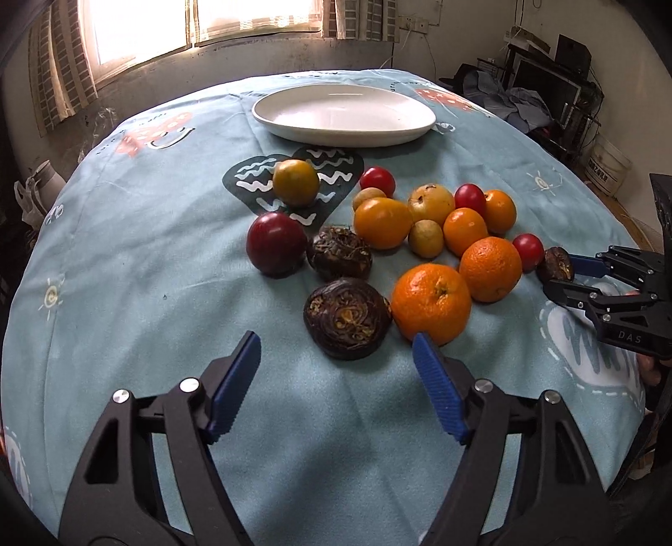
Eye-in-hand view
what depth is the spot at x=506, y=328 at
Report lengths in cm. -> It's about 14.1 centimeters away.
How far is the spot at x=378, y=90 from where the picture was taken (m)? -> Roughly 0.375 meters from the viewpoint.
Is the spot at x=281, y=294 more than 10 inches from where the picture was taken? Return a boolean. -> false
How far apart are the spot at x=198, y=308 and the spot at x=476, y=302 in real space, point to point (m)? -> Estimated: 0.181 meters.
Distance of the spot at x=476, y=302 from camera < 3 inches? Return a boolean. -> false
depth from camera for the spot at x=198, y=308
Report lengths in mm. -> Depth: 145 millimeters.
